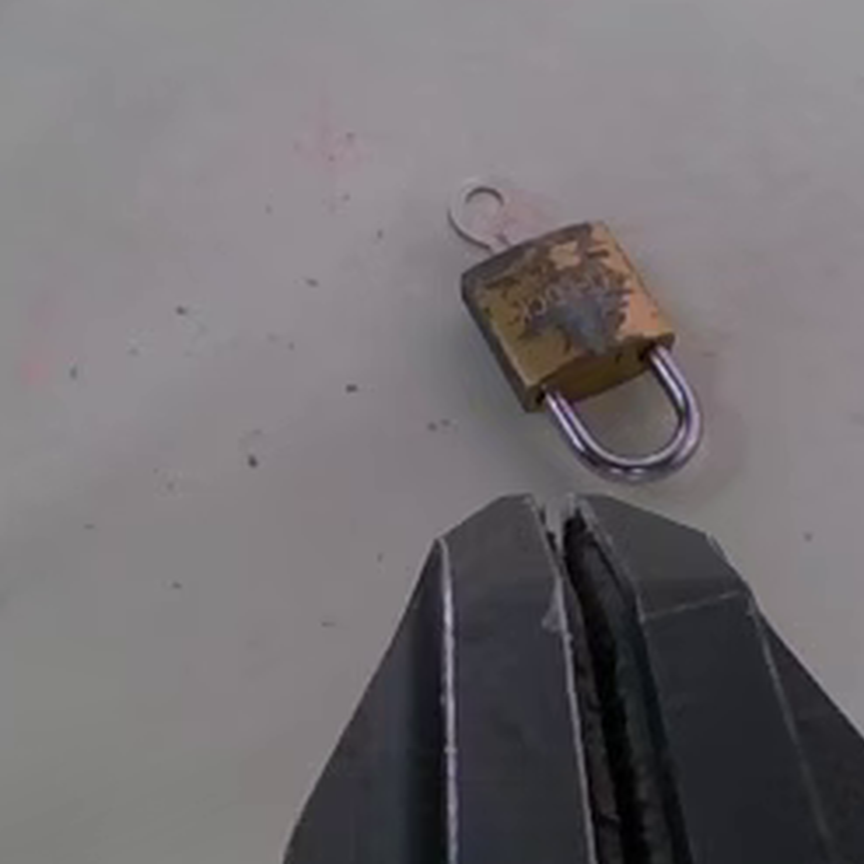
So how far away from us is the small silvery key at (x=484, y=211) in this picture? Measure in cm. 22.3 centimetres
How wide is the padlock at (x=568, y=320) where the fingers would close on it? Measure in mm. 23 millimetres
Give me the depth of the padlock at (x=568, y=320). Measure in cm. 19.8 centimetres
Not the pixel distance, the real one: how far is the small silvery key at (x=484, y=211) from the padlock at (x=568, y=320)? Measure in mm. 34 millimetres
